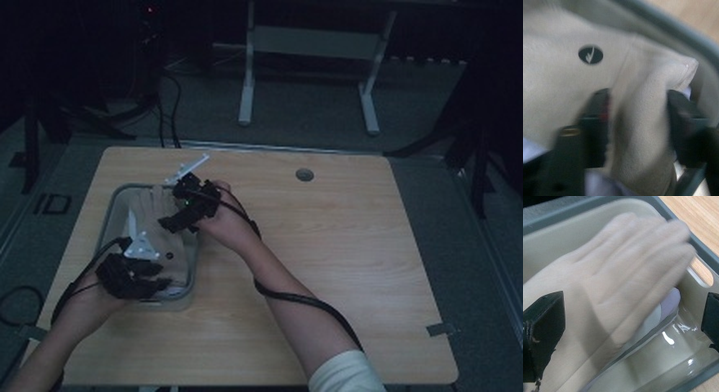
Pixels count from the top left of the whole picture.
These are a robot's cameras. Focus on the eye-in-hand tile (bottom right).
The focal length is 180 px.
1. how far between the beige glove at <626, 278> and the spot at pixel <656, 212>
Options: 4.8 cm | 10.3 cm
10.3 cm
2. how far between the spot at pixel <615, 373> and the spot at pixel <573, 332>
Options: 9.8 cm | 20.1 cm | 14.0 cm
9.8 cm
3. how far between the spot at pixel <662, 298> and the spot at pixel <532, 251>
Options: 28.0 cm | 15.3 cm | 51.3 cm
15.3 cm
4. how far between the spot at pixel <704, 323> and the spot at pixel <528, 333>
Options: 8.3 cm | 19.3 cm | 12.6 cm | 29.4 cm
8.3 cm
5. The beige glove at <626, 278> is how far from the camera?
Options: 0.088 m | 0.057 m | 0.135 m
0.135 m
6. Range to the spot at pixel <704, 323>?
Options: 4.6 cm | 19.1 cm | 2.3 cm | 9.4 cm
9.4 cm
